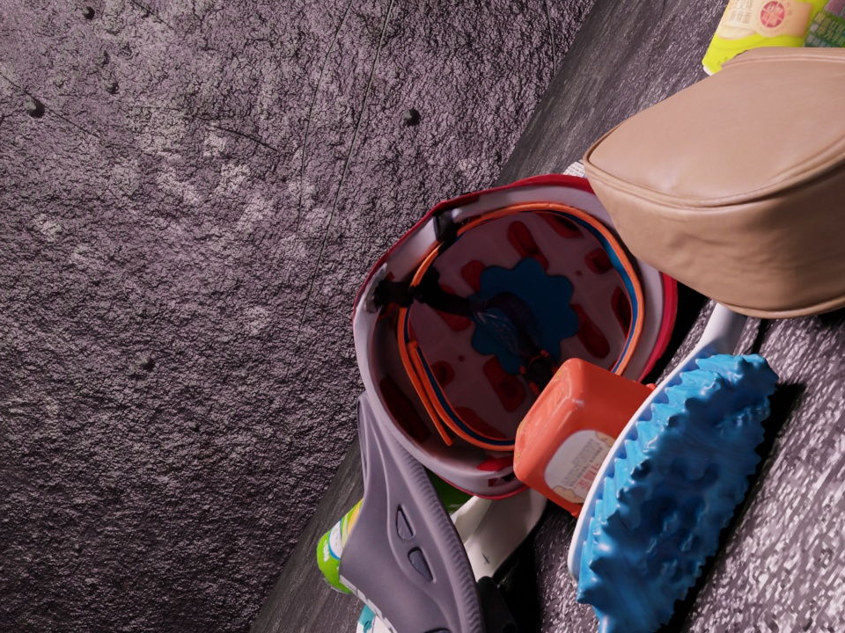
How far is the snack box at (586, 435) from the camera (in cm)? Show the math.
Edges: (609, 370), (537, 491)
Real span: about 9.0 cm
Span in pixels = sqrt((609 - 537)^2 + (491 - 370)^2) = 141 px
Focal length: about 810 px
Distance from the camera = focal length * real span / span in pixels = 810 * 9.0 / 141 = 51.7 cm
